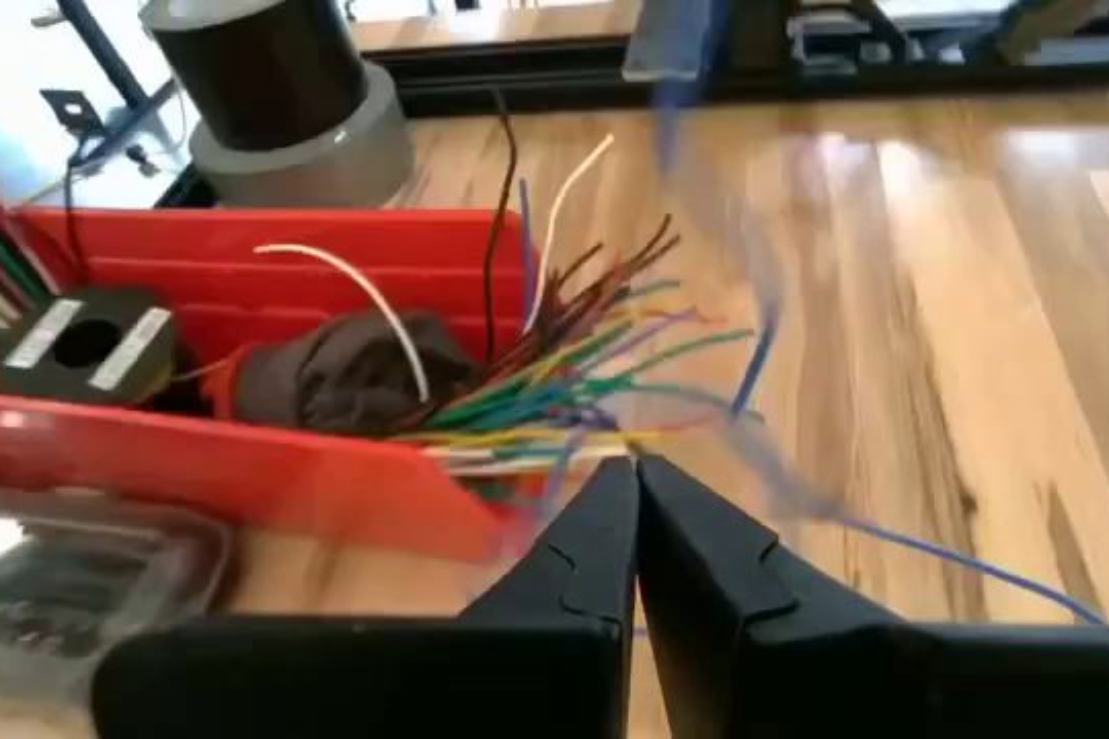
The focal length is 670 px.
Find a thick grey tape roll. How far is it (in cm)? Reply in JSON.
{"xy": [346, 171], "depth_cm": 40.6}
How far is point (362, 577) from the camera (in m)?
0.27
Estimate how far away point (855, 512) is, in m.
0.26
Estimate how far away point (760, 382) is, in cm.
30.2
